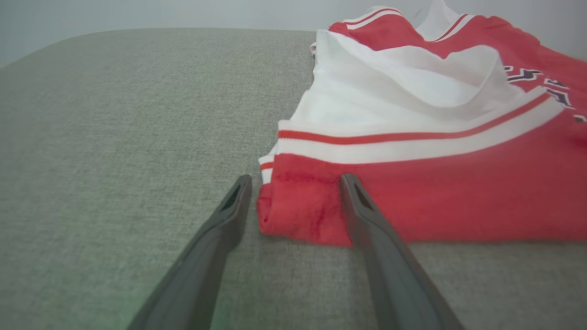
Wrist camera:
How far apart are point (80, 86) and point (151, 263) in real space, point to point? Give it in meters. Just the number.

0.176

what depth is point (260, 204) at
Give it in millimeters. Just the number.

100

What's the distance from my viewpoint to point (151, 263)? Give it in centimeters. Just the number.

8.9

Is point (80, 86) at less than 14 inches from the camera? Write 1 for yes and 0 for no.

1

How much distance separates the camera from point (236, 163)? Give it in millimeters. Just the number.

118

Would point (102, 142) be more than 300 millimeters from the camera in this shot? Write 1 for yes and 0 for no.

0

